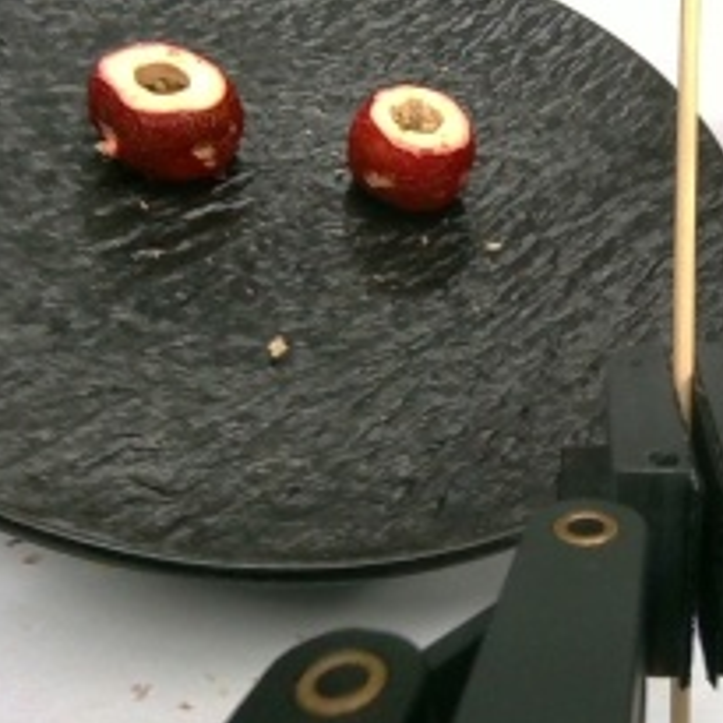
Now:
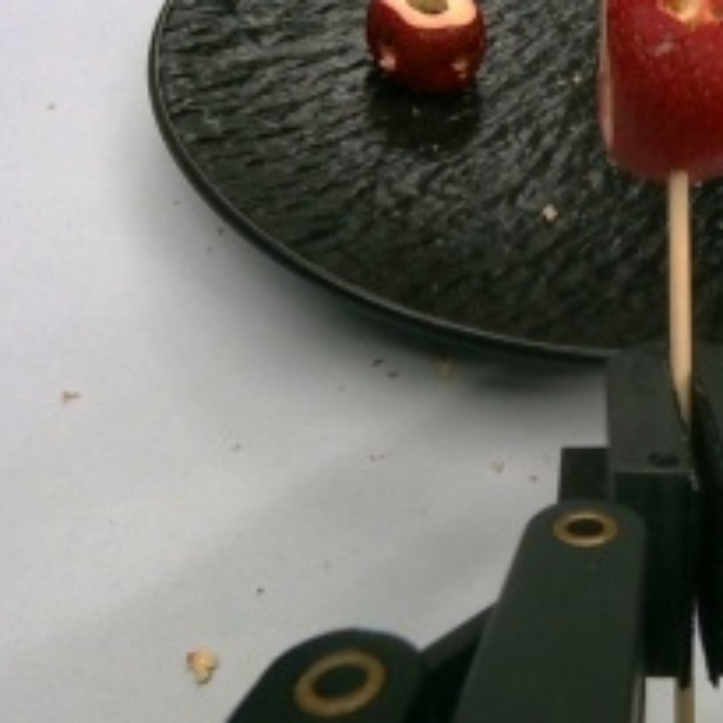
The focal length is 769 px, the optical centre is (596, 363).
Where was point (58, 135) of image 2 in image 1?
out of view
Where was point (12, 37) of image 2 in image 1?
out of view
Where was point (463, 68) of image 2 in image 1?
[210, 156]
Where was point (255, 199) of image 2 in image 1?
out of view
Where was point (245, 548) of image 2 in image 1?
out of view
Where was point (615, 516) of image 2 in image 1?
on the gripper
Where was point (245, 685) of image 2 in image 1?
out of view
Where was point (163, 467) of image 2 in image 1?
out of view
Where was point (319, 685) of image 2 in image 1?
on the gripper
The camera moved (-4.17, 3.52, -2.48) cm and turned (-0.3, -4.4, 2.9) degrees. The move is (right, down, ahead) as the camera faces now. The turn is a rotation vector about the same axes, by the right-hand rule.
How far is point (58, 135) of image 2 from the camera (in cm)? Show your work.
Same point in image 1: out of view, so can't triangulate
Estimated depth ≈ 18.8 cm
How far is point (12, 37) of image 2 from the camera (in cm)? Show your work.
Same point in image 1: out of view, so can't triangulate
Estimated depth ≈ 20.7 cm
